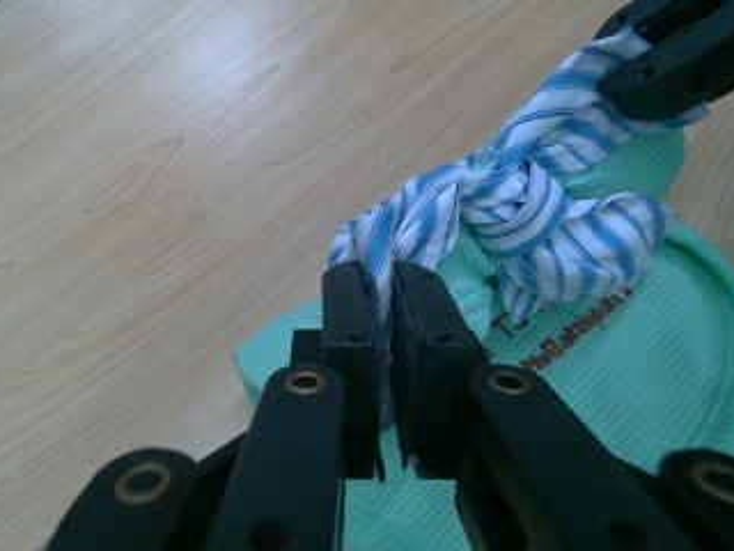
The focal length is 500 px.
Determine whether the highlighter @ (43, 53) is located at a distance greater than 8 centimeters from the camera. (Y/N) I can't find the highlighter in this picture.
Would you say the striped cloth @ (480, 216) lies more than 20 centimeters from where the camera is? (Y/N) N
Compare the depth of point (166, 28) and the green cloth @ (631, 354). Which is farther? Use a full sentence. In terms of distance to the camera, between point (166, 28) and the green cloth @ (631, 354) the larger belongs to point (166, 28).
